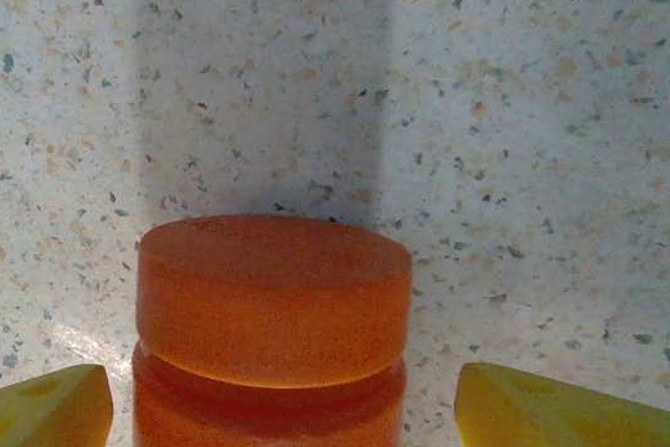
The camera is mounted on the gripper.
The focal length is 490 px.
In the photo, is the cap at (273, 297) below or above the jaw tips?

above

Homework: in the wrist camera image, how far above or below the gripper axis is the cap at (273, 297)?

up 3.1 centimeters

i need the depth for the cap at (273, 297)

6.8 centimeters

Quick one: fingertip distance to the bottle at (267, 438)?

2.2 centimeters

